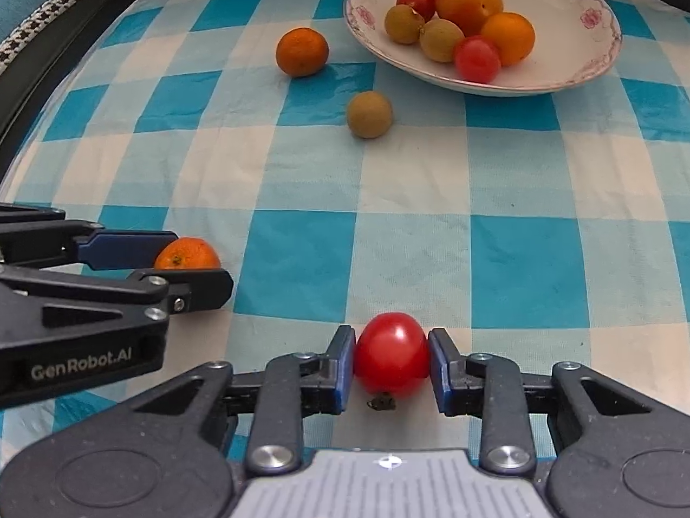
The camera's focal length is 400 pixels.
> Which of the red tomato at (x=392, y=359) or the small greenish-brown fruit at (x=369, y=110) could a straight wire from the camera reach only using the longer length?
The small greenish-brown fruit.
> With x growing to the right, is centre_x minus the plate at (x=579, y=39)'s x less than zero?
Yes.
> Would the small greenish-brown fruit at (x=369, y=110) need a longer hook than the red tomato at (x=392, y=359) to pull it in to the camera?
Yes.
